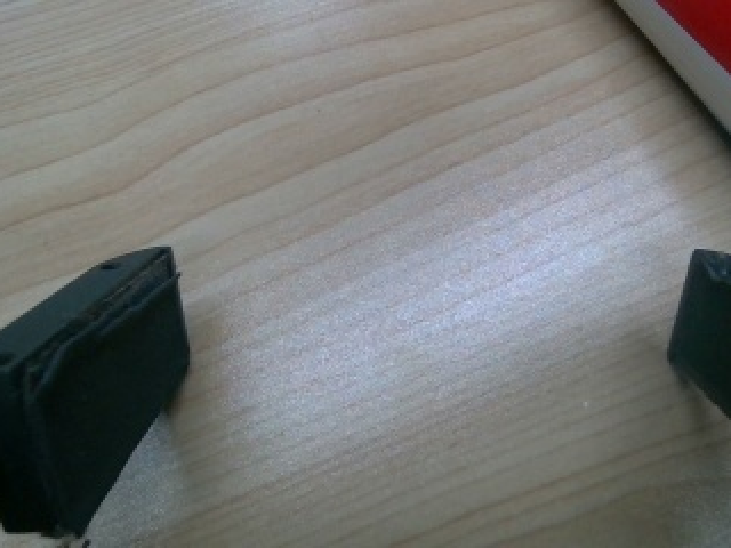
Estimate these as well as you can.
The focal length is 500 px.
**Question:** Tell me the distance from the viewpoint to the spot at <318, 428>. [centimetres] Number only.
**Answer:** 9.5

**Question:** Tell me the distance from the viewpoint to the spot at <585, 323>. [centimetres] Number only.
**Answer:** 10.0

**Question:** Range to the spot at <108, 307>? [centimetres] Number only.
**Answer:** 6.9

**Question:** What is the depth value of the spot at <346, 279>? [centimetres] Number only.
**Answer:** 10.6

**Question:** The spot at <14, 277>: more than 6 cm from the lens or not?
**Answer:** yes

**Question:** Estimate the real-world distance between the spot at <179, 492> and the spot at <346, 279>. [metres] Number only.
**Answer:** 0.050

